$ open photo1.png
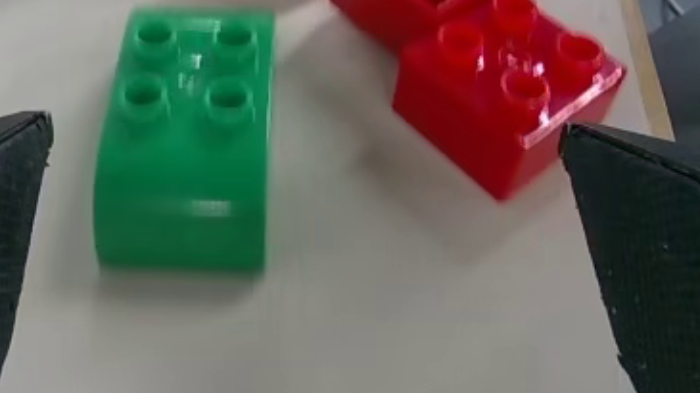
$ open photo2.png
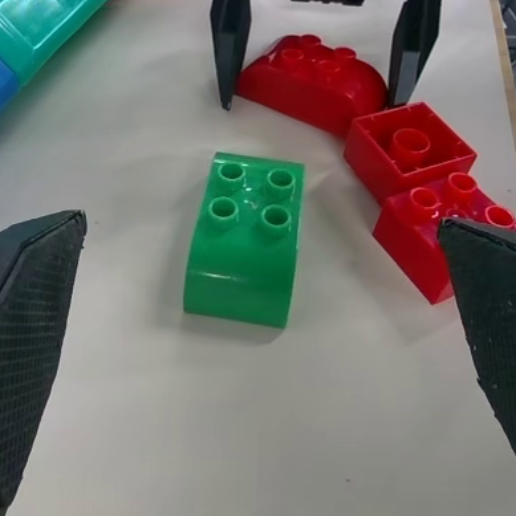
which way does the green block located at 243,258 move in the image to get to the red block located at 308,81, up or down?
up
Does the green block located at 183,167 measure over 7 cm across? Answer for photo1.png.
no
